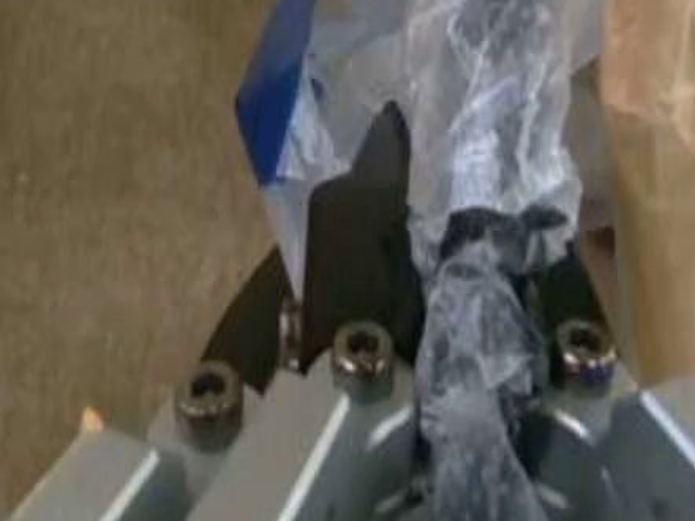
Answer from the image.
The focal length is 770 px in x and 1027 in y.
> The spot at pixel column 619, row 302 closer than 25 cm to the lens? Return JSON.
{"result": true}
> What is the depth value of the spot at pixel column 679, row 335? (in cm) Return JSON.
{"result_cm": 11.9}
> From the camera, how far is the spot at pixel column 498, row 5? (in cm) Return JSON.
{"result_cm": 11.3}
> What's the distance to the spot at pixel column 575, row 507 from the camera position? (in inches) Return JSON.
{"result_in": 4.0}
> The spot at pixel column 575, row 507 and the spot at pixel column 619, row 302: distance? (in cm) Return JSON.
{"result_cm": 3.3}
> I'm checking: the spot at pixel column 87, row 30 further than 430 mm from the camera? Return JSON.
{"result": true}
